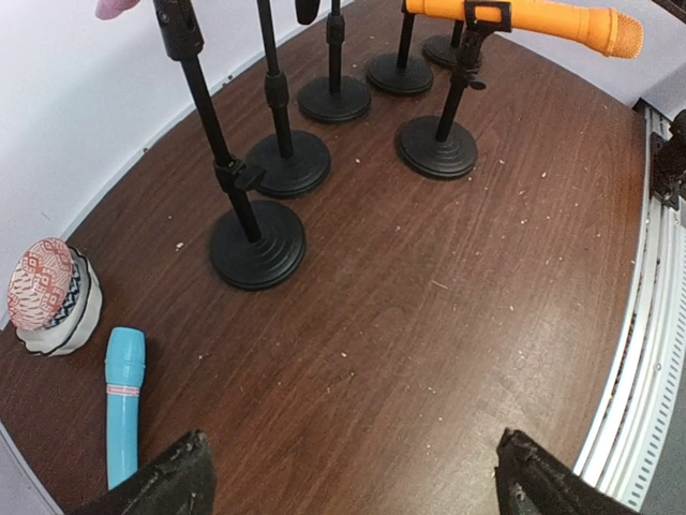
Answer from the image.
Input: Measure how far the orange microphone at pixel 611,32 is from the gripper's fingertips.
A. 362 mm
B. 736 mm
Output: A. 362 mm
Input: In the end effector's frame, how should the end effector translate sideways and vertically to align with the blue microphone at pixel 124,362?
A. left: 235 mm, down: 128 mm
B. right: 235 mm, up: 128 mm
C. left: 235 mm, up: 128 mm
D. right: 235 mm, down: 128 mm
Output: A. left: 235 mm, down: 128 mm
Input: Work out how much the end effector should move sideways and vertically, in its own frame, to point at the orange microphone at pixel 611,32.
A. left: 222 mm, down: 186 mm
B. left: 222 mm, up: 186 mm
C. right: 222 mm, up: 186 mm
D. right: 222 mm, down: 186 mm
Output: C. right: 222 mm, up: 186 mm
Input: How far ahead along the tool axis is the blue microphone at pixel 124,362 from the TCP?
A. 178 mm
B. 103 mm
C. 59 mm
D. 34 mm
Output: A. 178 mm
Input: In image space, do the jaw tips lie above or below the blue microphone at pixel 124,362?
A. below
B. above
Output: A. below
